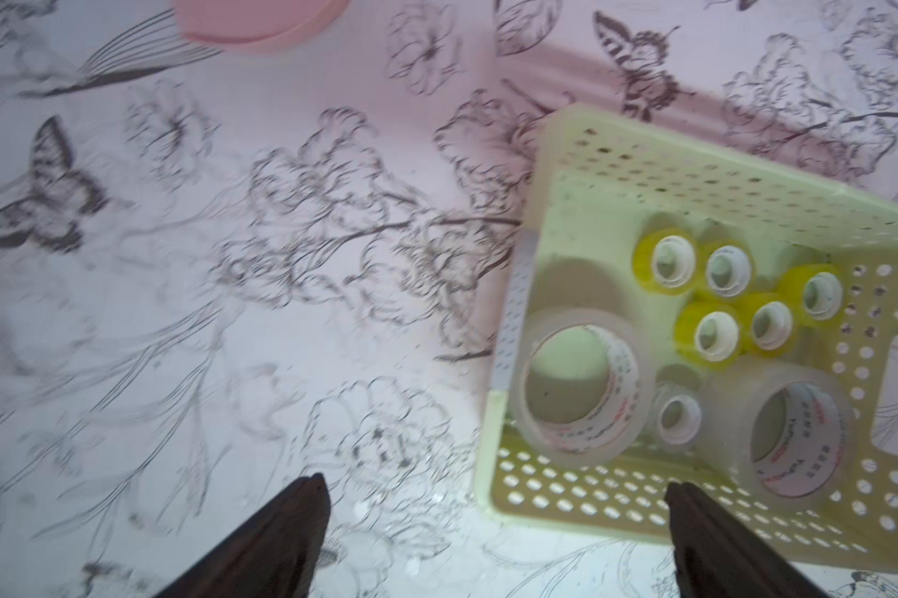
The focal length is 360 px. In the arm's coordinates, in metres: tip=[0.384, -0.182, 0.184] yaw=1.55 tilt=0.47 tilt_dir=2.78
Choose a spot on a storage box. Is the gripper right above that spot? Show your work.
Storage box: at (694, 171)
Spot straight below the gripper: (457, 363)
Offset right in the image ≈ 0.138 m
Offset up in the image ≈ 0.116 m
Image right, in the arm's axes = (cos(yaw), sin(yaw)) = (cos(1.55), sin(1.55)) = (0.021, 1.000)
Image up, in the arm's axes = (-sin(yaw), cos(yaw)) = (-1.000, 0.021)
Move = offset right · image right + offset up · image up = 0.138 · (0.021, 1.000) + 0.116 · (-1.000, 0.021) = (-0.113, 0.140) m
New position = tip + move = (0.384, -0.182) + (-0.113, 0.140) = (0.271, -0.042) m
Length of the move = √((-0.113)² + 0.140²) = 0.180 m
Lined up (within 0.02 m)? 0.180 ≥ 0.02, so no
